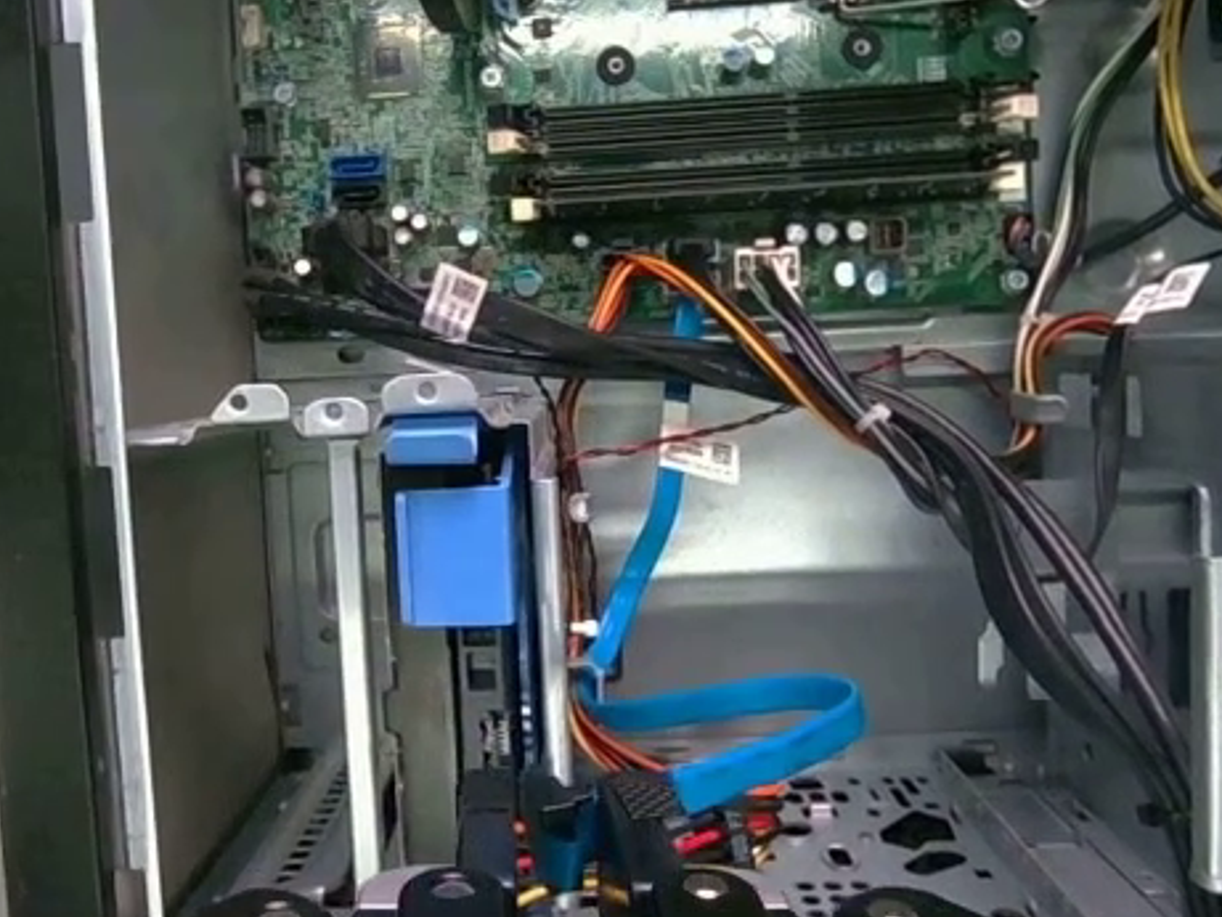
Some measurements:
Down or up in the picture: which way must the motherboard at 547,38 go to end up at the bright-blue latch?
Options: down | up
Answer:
down
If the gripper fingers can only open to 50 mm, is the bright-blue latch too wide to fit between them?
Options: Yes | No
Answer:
No
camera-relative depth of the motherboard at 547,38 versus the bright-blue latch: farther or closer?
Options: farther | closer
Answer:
farther
